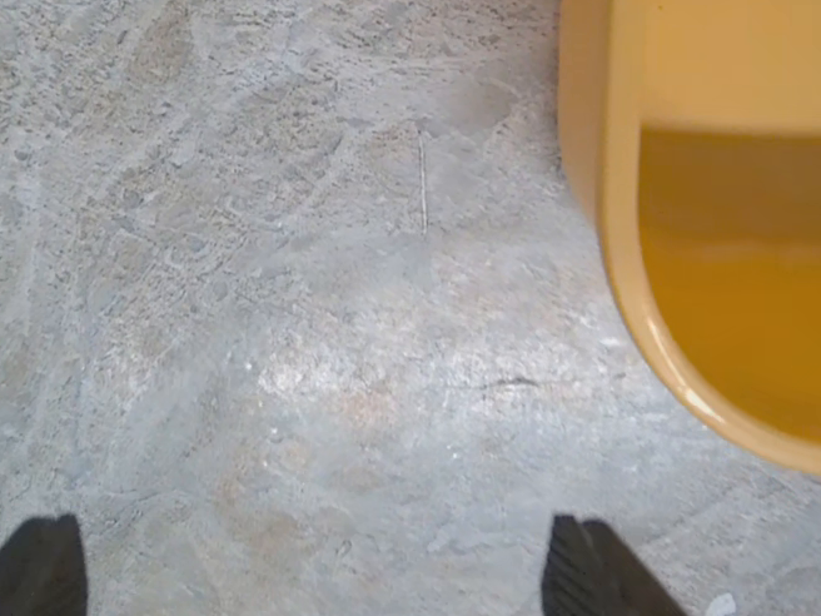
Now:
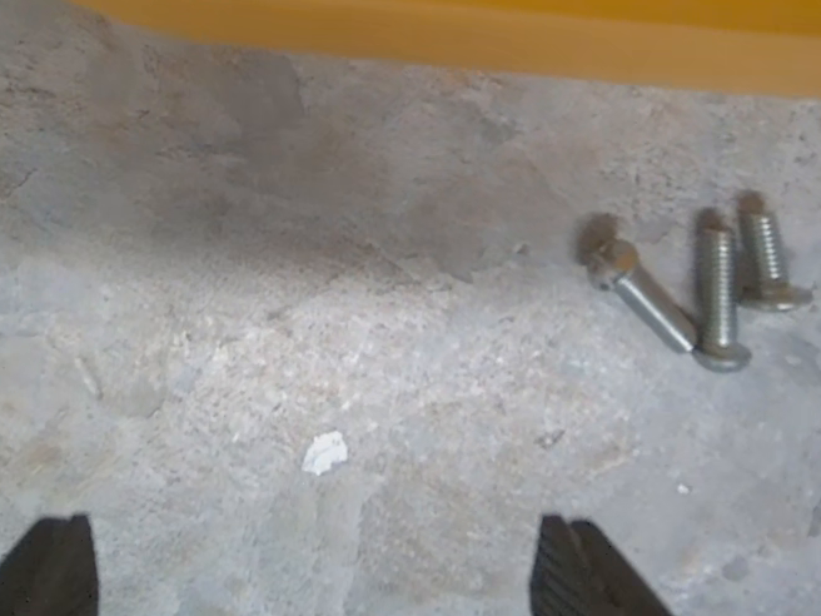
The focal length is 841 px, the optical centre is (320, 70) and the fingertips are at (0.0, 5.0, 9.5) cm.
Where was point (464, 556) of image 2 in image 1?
out of view
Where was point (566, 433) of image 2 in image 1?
out of view
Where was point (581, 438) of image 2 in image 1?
out of view
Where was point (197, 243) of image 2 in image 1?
[632, 474]
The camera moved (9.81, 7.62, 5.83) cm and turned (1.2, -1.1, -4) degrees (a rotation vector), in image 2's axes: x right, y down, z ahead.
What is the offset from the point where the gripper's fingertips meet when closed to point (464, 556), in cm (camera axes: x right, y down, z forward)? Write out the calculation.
In image 1: out of view, so can't triangulate
Estimated depth ≈ 15.8 cm
Right of the camera ≈ 2.7 cm
Down from the camera ≈ 8.5 cm
From the fingertips = (right, down, depth) - fingertips = (2.7, 8.5, 15.8) - (0.0, 5.0, 9.5) = (2.7, 3.5, 6.3) cm
Between the fingers? no
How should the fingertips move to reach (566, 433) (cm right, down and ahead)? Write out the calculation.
In image 1: out of view, so can't triangulate
Estimated depth ≈ 15.4 cm
Right of the camera ≈ 4.5 cm
Down from the camera ≈ 6.2 cm
From the fingertips = (right, down, depth) - fingertips = (4.5, 6.2, 15.4) - (0.0, 5.0, 9.5) = (4.5, 1.2, 5.9) cm
Between the fingers? no
